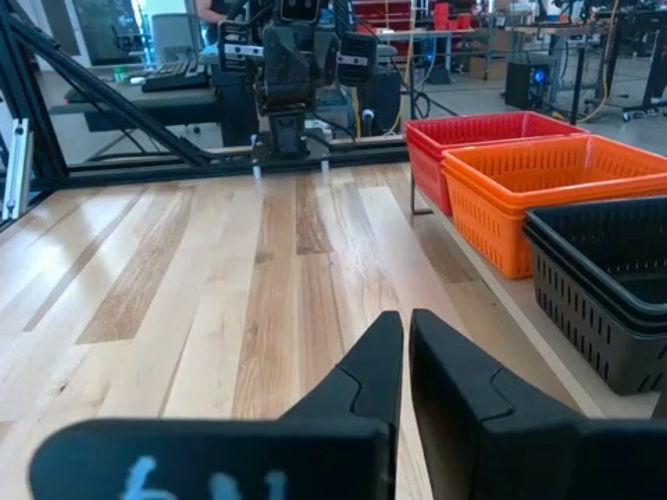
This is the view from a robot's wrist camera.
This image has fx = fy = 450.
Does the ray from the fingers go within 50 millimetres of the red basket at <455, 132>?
No
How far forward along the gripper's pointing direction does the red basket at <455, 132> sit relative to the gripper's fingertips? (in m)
0.420
